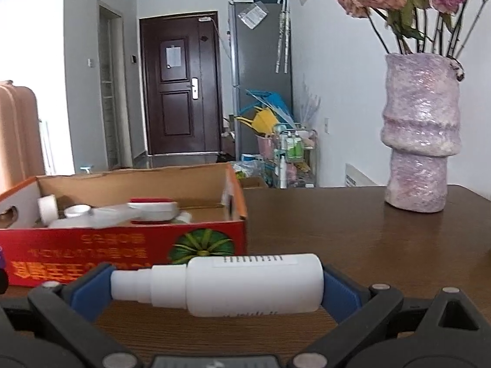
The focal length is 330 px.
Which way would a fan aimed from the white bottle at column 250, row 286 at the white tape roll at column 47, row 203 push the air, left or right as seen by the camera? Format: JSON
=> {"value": "left"}
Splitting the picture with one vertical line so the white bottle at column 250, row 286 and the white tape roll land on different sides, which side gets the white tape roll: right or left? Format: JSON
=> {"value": "left"}
